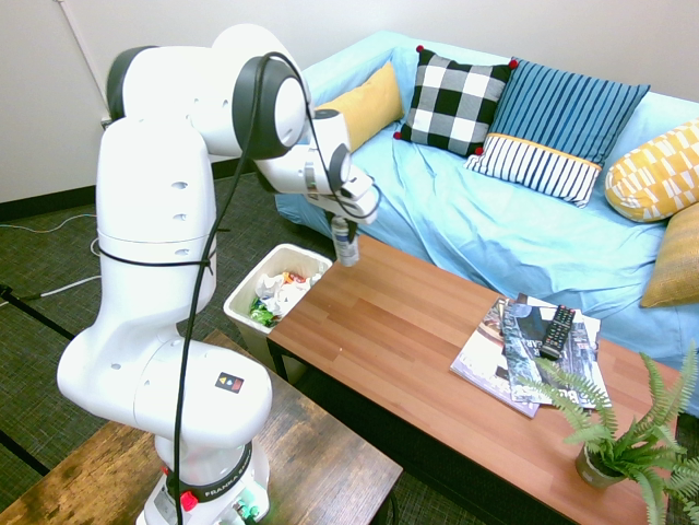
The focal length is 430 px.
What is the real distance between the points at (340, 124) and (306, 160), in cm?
10.8
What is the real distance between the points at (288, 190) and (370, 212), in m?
0.206
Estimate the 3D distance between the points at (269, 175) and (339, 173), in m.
0.133
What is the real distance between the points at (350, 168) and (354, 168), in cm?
10.2
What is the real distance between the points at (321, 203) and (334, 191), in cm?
20.5
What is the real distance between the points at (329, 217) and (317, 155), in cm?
27.7
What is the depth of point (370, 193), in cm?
96.8
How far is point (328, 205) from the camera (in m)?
1.042
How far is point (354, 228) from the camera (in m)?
1.069
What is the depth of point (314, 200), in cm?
106.9
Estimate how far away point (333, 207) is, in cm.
103.4
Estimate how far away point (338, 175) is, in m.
0.827
